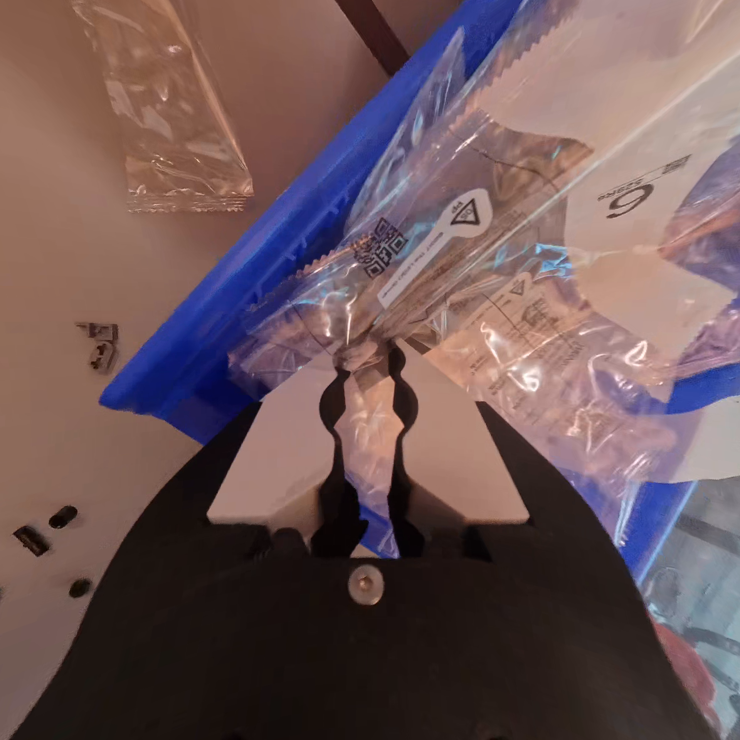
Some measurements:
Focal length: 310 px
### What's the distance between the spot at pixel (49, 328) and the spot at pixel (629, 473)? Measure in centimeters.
It's about 29.2 cm.

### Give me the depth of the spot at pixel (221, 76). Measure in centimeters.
Approximately 16.1 cm.

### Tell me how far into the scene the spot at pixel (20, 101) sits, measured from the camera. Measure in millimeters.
Looks like 137 mm.

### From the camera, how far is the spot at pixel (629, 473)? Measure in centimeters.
Somewhere near 15.7 cm.

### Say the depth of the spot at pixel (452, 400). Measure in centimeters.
It's roughly 9.5 cm from the lens.

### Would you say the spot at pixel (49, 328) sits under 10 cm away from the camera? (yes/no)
no

